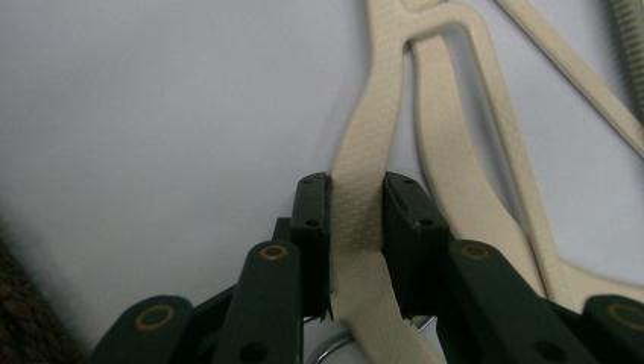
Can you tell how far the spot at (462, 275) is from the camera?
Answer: 64 mm.
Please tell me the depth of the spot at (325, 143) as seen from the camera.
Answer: 108 mm.
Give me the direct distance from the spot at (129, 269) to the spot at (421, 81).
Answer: 111 mm.
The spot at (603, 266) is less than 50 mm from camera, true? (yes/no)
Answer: No.
